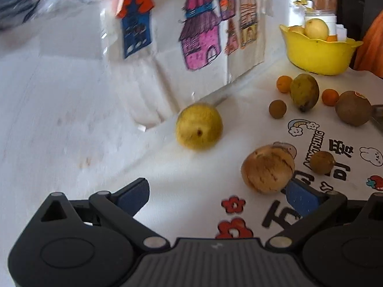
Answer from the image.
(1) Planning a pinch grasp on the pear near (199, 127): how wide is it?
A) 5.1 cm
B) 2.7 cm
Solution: A) 5.1 cm
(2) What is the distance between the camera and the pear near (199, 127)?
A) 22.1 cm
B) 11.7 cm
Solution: A) 22.1 cm
